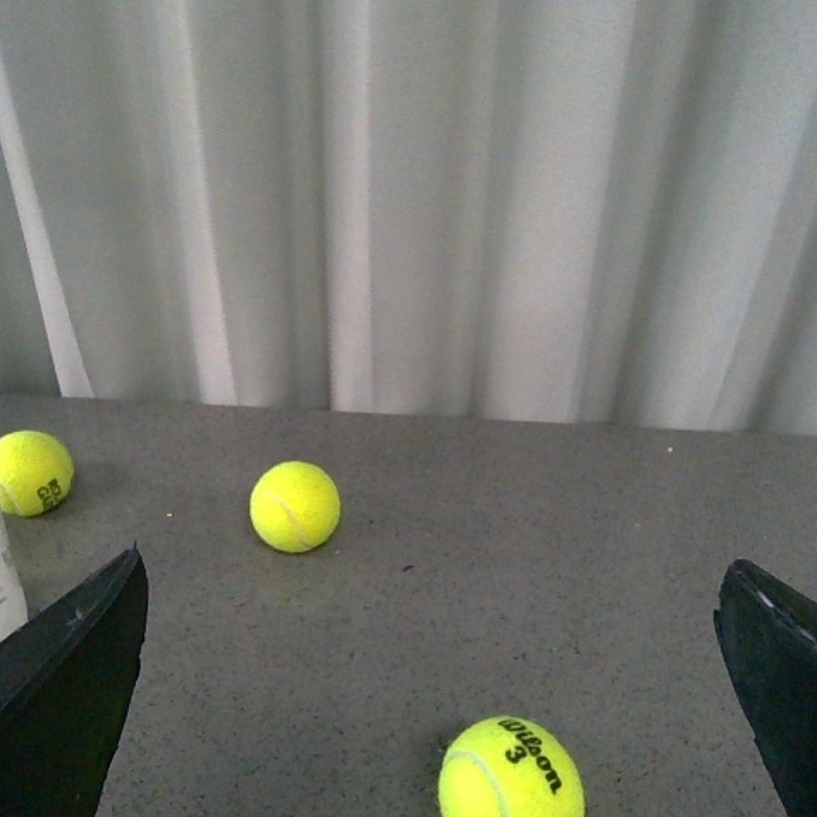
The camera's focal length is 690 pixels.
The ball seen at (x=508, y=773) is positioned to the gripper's right.
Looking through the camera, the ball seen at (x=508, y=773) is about 305 mm away.
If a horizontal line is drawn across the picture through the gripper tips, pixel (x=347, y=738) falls below it.
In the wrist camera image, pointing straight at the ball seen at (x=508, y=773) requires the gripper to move down.
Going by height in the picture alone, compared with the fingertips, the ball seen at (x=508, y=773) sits lower.
